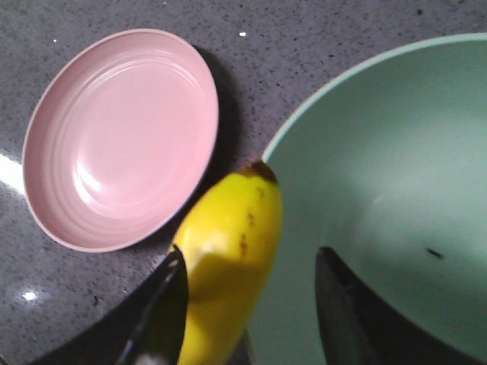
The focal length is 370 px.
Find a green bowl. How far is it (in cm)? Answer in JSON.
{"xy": [377, 160], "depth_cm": 22.0}
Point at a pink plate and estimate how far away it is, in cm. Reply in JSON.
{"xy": [119, 144], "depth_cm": 33.4}
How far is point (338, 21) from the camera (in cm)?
30.0
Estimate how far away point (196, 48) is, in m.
0.341
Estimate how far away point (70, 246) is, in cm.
28.8
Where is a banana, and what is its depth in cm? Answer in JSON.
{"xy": [227, 236], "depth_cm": 12.4}
